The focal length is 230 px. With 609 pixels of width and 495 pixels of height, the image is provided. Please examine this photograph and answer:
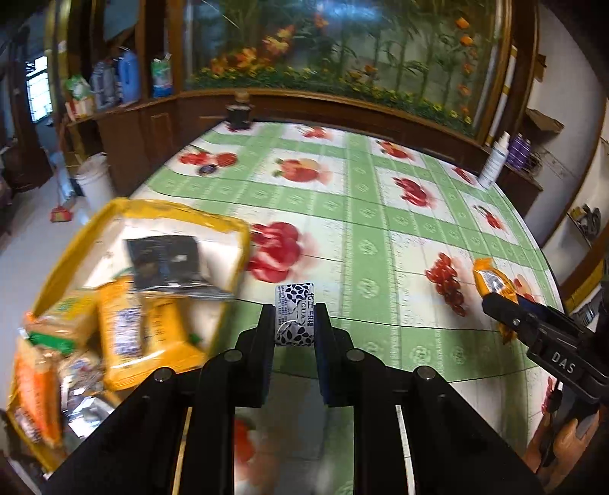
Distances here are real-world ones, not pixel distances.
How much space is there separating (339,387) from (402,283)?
7.73 inches

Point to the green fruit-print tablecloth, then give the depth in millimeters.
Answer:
(362,213), 305 millimeters

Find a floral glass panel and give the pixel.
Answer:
(343, 57)

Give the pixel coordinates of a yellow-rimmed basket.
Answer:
[80, 244]

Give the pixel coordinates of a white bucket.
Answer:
[94,179]

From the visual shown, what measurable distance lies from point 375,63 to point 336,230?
3.808ft

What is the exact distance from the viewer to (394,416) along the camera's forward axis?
45mm

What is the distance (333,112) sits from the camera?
3.349 feet

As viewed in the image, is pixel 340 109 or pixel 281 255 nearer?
pixel 281 255

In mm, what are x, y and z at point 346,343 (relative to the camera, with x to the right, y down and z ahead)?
(21, 36, 85)

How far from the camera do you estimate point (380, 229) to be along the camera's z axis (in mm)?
287

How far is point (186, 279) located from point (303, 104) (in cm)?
114.5

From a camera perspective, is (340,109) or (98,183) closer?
(340,109)

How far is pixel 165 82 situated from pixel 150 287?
1.414m

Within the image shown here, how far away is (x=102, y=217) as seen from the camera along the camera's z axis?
201 millimetres

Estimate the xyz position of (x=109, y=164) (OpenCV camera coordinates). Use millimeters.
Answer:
(-1269, -590, 1179)

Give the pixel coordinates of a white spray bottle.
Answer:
(495, 160)

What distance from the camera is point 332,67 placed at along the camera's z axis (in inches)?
36.29

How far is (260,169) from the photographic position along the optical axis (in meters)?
0.364

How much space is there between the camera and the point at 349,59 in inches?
34.51

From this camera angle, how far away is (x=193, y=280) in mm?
148

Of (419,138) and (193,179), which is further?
(419,138)

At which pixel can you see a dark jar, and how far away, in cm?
[239, 112], 46.5 cm
